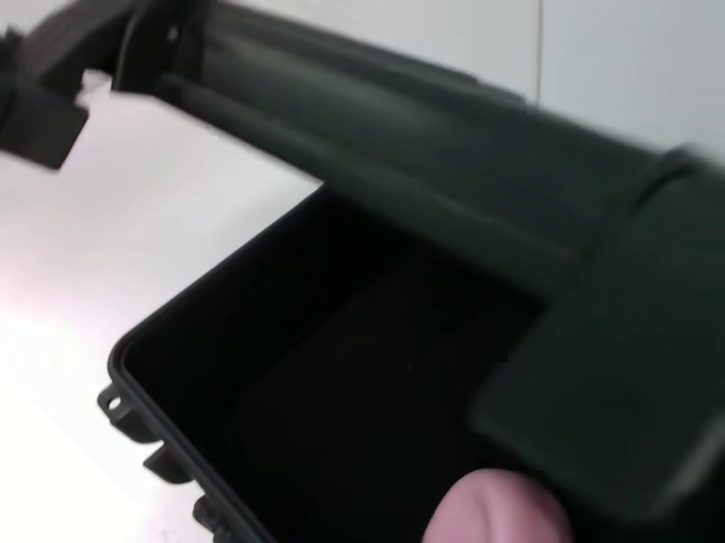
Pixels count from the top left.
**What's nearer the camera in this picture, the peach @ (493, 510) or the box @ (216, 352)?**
peach

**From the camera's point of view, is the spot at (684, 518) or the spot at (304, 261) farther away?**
spot at (304, 261)

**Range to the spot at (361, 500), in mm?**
347

